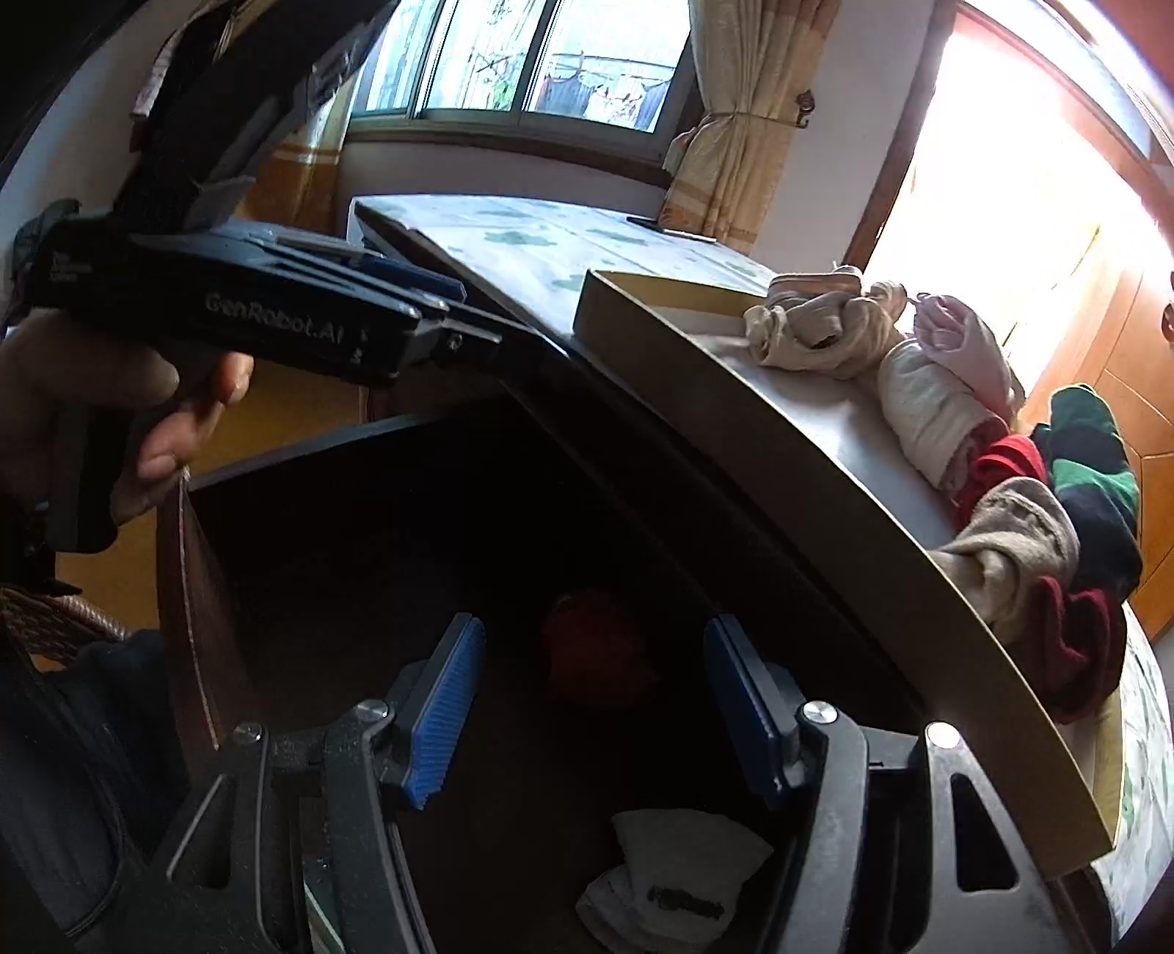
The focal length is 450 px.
Side to side, the width of the red rolled garment at (599, 649) is about 5 cm.
In camera coordinates, the red rolled garment at (599, 649) has a depth of 22 cm.
